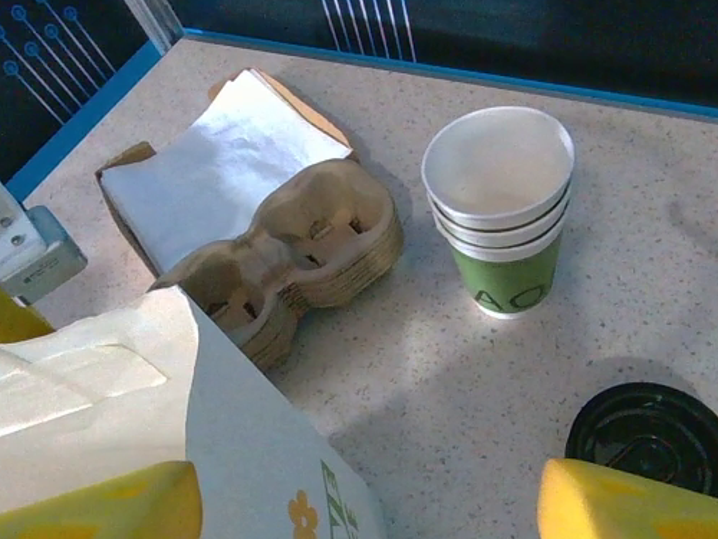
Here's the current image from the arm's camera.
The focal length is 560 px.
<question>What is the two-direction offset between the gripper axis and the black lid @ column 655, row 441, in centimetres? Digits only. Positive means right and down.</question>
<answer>17.4, 16.1</answer>
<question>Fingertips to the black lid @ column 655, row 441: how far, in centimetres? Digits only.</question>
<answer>30.3</answer>
